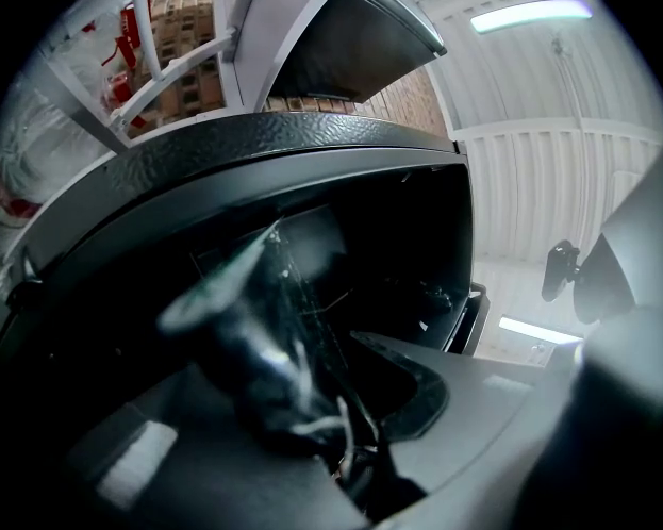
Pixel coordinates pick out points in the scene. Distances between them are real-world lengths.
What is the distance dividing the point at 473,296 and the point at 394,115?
901 mm

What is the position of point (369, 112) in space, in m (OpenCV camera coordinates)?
(0.167, -0.669, 0.525)

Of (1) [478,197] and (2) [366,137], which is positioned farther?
(1) [478,197]

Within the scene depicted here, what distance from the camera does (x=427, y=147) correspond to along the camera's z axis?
114 millimetres

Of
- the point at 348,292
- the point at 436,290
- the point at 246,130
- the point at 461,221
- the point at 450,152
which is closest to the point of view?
the point at 246,130

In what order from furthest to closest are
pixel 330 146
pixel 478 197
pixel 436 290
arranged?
pixel 478 197 → pixel 436 290 → pixel 330 146

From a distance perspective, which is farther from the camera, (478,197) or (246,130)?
(478,197)

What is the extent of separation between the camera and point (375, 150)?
0.257 ft

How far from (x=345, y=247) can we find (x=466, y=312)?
0.372 metres

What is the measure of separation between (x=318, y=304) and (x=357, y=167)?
0.414 m

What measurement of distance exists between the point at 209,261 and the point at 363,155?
333mm

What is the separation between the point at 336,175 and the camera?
68mm

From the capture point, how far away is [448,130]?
3.326 ft

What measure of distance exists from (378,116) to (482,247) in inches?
78.93

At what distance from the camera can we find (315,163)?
61 millimetres

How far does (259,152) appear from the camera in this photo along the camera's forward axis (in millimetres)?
48

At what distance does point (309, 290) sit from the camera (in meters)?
0.431

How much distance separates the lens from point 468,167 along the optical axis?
229 millimetres

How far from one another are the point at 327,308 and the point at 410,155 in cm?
42.6

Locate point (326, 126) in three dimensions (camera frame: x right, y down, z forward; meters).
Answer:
(-0.003, -0.064, 0.060)

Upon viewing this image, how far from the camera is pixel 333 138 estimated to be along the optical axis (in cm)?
6.3

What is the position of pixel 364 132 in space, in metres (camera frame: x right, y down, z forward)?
(0.018, -0.073, 0.072)

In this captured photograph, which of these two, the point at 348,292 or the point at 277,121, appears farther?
the point at 348,292
